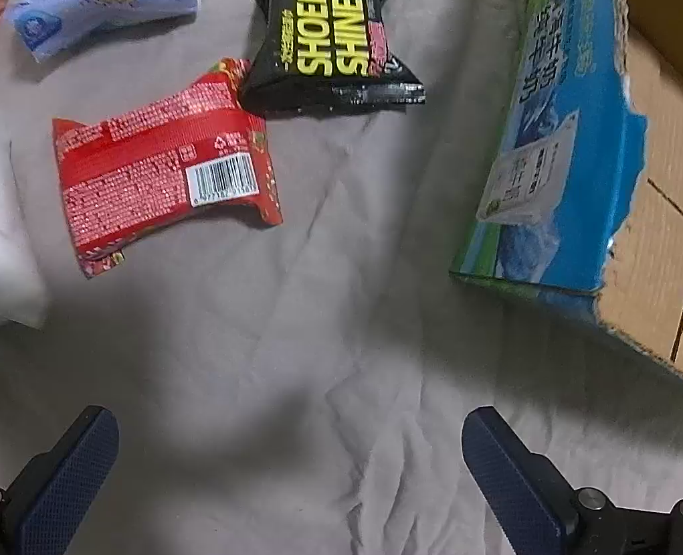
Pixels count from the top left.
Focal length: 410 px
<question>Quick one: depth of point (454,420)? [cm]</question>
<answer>22.0 centimeters</answer>
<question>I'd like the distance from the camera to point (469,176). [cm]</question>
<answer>21.4 centimeters</answer>
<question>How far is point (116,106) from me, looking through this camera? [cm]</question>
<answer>18.7 centimeters</answer>
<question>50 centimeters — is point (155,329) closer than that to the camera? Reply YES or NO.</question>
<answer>YES</answer>
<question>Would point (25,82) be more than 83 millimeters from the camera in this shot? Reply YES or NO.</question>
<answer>YES</answer>
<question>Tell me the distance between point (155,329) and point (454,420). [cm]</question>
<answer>16.7 centimeters</answer>
